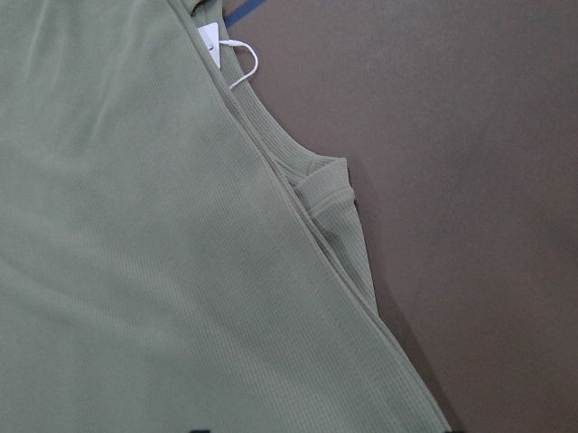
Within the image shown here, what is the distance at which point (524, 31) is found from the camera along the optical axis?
0.734 feet

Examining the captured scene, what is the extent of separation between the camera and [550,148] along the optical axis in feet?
0.67

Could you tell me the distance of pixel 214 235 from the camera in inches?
10.07

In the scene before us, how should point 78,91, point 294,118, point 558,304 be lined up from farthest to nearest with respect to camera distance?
point 78,91 > point 294,118 > point 558,304

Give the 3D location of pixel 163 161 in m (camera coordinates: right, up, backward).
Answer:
(-0.085, 0.036, -0.282)

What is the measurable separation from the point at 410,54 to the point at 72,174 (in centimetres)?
24.8

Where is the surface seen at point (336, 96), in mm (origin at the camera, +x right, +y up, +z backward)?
(28, 72, -253)

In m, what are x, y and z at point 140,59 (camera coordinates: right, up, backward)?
(-0.113, 0.118, -0.315)

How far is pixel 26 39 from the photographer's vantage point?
0.37 meters

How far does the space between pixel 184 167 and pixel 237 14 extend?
0.12 m

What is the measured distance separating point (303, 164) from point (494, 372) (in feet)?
0.48

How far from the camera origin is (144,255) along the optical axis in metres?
0.27

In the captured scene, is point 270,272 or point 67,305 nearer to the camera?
point 270,272

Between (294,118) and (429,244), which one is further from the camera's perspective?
(294,118)

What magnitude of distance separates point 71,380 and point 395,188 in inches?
9.31

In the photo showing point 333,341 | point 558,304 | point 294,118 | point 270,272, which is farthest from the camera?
point 294,118

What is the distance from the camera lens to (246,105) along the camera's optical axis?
10.73 inches

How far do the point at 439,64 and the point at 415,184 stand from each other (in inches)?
2.80

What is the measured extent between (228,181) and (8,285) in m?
0.19

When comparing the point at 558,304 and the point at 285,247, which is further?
the point at 285,247

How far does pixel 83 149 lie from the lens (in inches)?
12.29

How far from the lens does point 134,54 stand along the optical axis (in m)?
0.32

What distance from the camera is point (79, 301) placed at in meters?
0.28
